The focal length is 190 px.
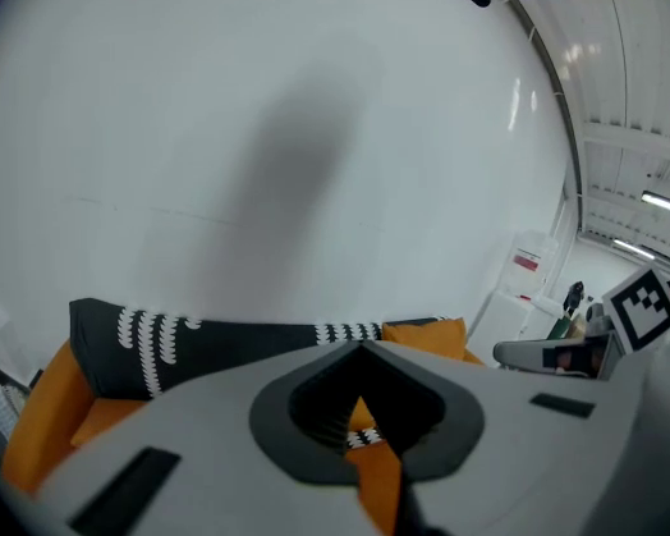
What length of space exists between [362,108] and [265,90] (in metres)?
0.228

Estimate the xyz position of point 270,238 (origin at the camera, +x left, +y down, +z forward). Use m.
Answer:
(0.153, -0.068, 0.446)

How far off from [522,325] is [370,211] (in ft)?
3.658

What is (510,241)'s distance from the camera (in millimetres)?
877

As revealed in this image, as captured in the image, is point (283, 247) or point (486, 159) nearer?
point (283, 247)

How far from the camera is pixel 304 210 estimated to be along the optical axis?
0.444 metres

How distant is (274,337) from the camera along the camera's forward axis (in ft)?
1.717

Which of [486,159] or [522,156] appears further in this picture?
[522,156]

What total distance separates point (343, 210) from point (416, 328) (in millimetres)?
470

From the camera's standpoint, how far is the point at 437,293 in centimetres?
77.0

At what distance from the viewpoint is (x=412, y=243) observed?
23.65 inches

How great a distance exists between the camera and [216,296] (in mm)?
456

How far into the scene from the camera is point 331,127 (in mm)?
377

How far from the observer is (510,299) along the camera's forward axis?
86.5cm

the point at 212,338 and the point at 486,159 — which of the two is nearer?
the point at 212,338

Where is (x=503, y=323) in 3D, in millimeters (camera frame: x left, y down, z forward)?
(-991, 355, 895)

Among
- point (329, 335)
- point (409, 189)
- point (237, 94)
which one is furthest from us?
point (329, 335)

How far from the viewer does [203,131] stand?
0.985 ft

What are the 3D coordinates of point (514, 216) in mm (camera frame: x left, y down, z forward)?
(-1015, -276, 802)

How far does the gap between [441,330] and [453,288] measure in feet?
0.793

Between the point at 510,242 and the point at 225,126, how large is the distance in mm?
1413

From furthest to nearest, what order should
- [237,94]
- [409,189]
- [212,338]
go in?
1. [409,189]
2. [212,338]
3. [237,94]

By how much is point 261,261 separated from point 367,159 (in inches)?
14.43
